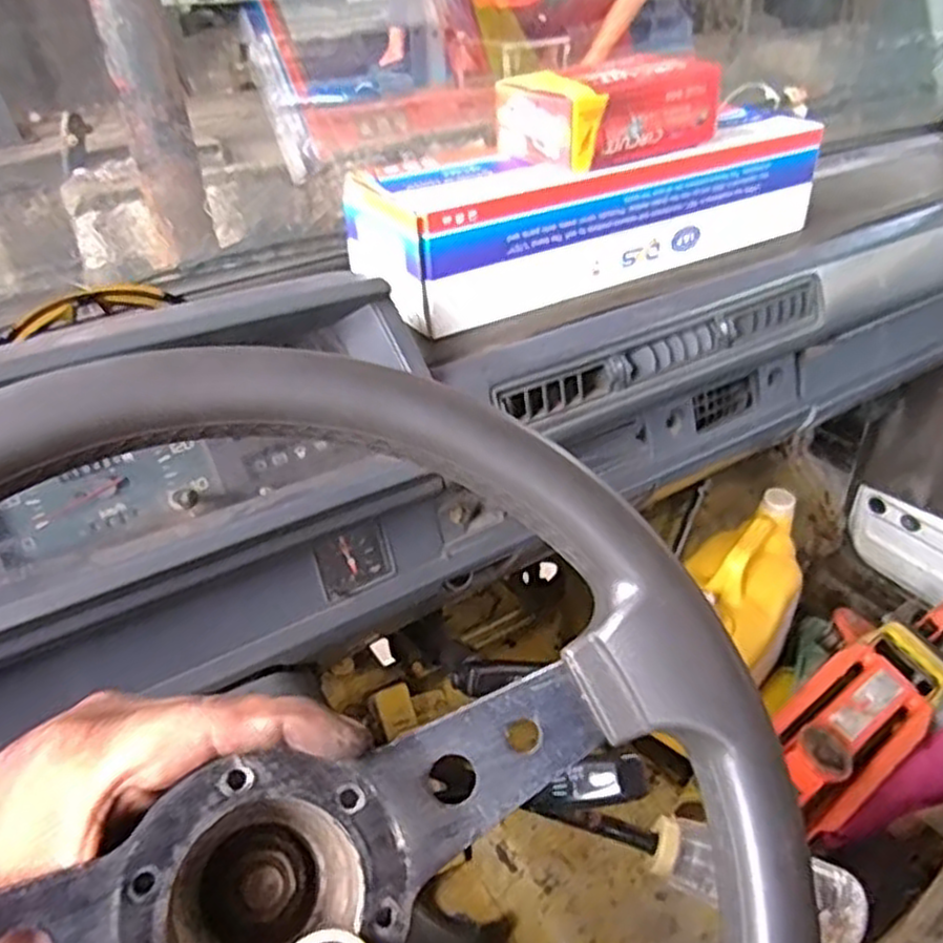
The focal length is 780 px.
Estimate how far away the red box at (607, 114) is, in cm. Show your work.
Endpoints: (496, 131), (719, 96)
Physical size ≈ 17.4 cm
Size in the image = √((719 − 496)² + (131 − 96)²) = 226 px
Depth = focal length × physical size / size in the image = 780 × 17.4 / 226 = 60.1 cm
